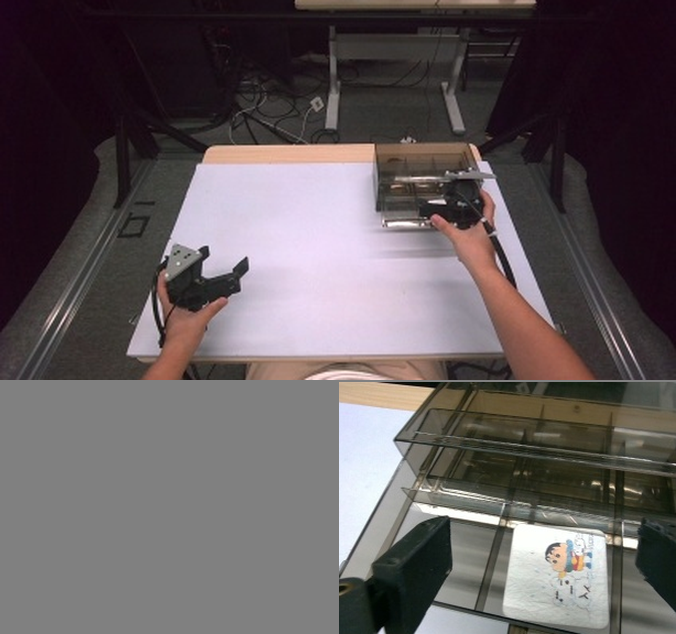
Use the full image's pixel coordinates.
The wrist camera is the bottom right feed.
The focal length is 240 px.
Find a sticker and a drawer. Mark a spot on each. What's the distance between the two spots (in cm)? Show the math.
Sticker: at (556, 577), depth ~ 13.6 cm
Drawer: at (471, 564), depth ~ 21.9 cm
Offset across the image ~ 6.7 cm
Depth offset = 21.9 - 13.6 = 8.3 cm
Total distance = sqrt(offset across the image**2 + depth offset**2) = sqrt(6.7**2 + 8.3**2) = 10.7 cm
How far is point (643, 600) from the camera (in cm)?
19.8
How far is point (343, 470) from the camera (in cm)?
29.0
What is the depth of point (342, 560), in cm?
22.4
